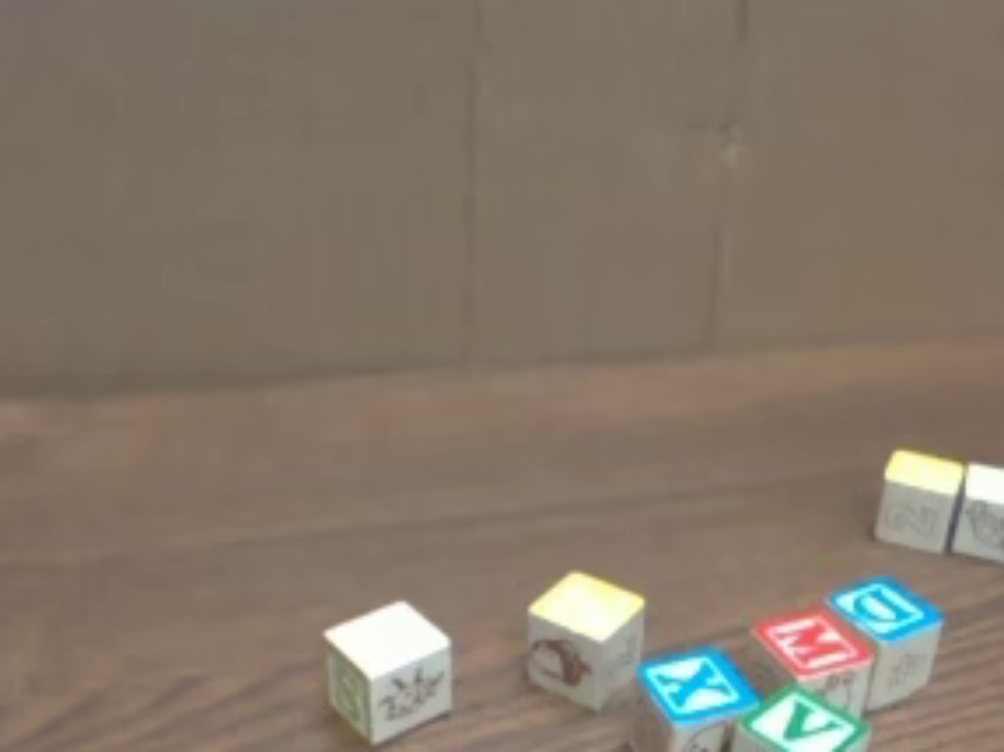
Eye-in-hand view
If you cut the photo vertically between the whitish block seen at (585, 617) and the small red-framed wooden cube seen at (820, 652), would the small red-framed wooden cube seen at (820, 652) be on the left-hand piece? no
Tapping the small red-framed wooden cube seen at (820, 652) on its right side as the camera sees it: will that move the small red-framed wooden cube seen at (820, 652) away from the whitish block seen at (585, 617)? no
